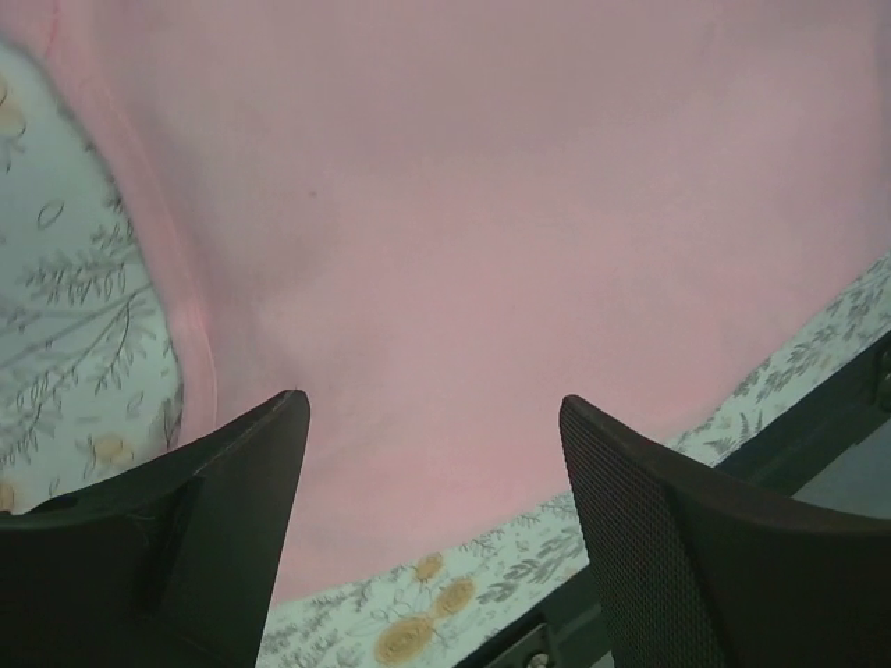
What about the pink t-shirt at pixel (487, 235), within 30 cm of the jaw tips?
Answer:
yes
